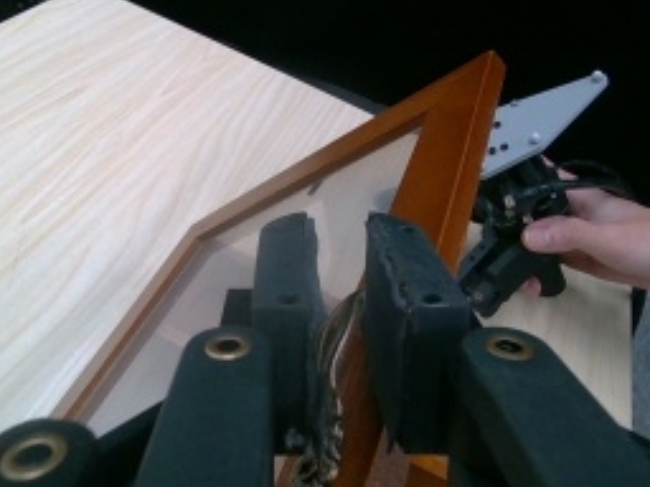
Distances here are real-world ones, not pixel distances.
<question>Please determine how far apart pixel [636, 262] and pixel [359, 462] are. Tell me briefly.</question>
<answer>Pixel [636, 262] and pixel [359, 462] are 12.9 in apart.</answer>
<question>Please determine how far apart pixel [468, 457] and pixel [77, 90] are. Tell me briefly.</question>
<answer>Pixel [468, 457] and pixel [77, 90] are 18.3 in apart.</answer>
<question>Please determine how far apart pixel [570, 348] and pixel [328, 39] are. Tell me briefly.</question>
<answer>Pixel [570, 348] and pixel [328, 39] are 23.9 in apart.</answer>
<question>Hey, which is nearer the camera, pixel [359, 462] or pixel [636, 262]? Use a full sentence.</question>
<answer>Measured from the camera, the closer of pixel [359, 462] and pixel [636, 262] is pixel [359, 462].</answer>
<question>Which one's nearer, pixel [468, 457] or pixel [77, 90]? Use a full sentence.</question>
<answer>Of pixel [77, 90] and pixel [468, 457], the one nearer the lens is pixel [468, 457].</answer>
